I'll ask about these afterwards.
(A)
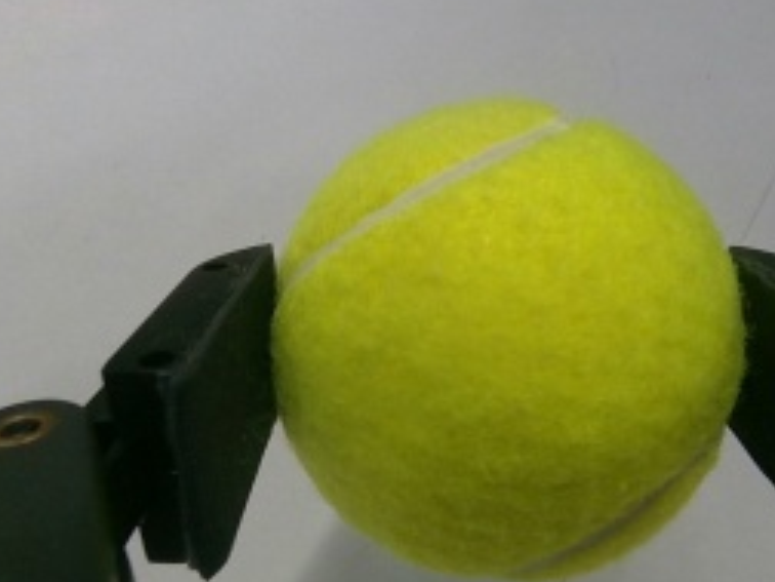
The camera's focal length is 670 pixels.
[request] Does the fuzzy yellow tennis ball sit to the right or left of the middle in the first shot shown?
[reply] Right.
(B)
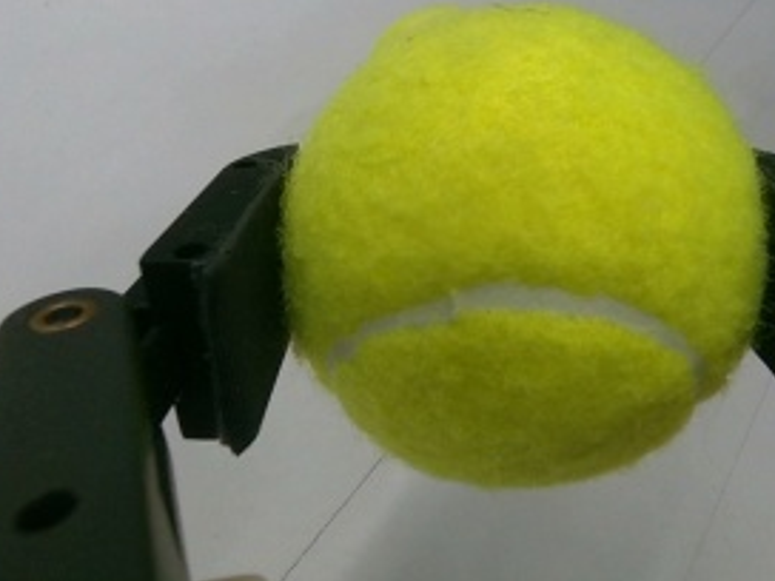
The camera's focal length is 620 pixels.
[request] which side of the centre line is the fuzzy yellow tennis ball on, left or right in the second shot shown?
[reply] Right.
